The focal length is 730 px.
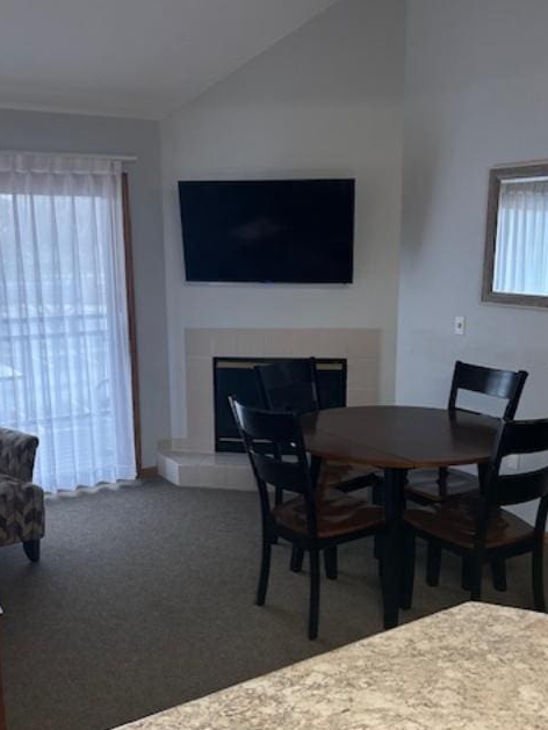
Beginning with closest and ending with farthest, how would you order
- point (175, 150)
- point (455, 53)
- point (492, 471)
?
point (492, 471) < point (455, 53) < point (175, 150)

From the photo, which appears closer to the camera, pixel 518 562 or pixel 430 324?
pixel 518 562

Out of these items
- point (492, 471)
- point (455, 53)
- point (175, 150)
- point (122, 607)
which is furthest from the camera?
point (175, 150)

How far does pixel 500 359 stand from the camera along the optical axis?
400cm

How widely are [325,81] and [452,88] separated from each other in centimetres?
84

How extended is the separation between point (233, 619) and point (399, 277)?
7.87 ft

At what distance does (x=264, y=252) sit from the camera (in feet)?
15.4

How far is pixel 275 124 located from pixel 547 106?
1.70 metres

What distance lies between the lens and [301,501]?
320 cm

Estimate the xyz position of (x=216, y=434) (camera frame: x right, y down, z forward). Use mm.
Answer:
(-400, 485, 5059)

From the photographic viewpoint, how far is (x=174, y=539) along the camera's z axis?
3.97 metres

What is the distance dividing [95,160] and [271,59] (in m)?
1.26

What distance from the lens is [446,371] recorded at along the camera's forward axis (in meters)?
4.29

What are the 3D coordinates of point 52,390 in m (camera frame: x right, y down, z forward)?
(-1.40, 0.16, 4.60)

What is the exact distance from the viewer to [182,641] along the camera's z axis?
2930mm

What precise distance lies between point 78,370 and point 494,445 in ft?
9.26

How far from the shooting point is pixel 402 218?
451cm

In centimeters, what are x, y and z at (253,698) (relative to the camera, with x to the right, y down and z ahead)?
(-3, 49, 105)

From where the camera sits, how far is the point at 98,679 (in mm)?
2677

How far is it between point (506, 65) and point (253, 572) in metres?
2.87

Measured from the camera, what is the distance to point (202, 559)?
369 cm

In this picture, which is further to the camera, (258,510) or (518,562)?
(258,510)

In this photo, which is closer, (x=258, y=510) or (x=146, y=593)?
(x=146, y=593)
